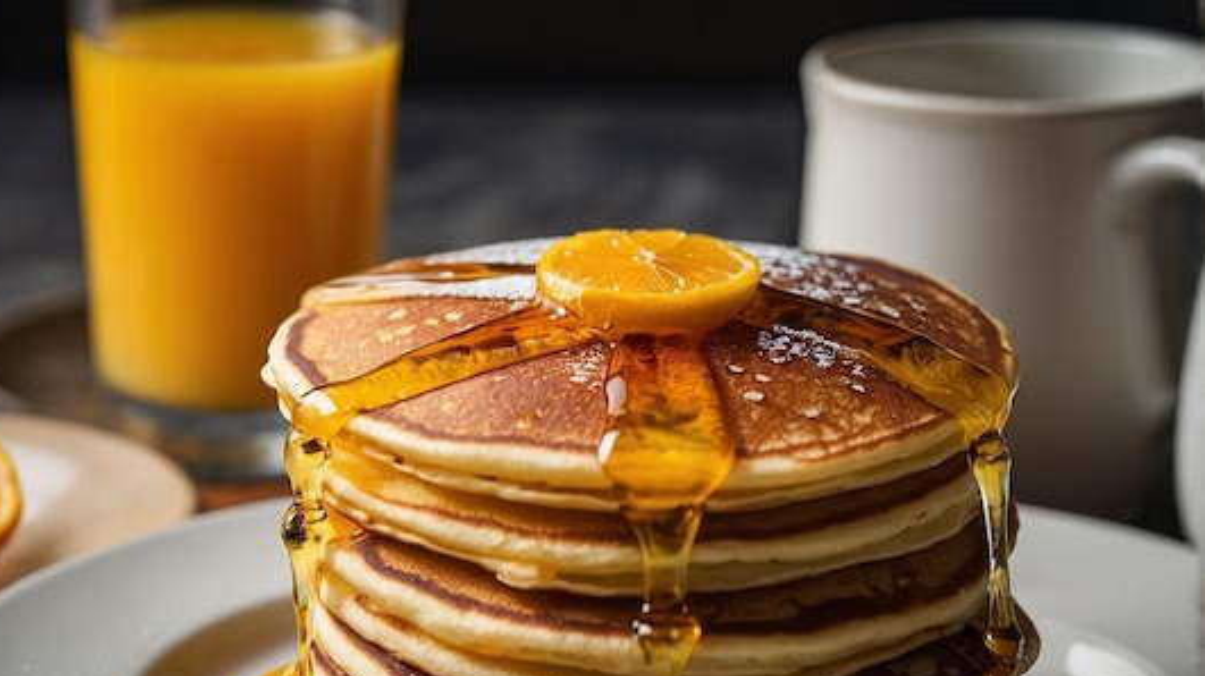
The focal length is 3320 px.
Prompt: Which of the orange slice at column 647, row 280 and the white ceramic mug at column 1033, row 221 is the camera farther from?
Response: the white ceramic mug

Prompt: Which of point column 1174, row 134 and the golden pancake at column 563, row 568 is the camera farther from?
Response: point column 1174, row 134

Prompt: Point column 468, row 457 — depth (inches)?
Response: 19.9in

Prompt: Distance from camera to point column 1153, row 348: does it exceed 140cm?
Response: nope

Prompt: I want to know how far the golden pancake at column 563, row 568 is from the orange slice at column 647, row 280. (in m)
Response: 0.057m

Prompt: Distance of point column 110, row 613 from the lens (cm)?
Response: 60.3cm

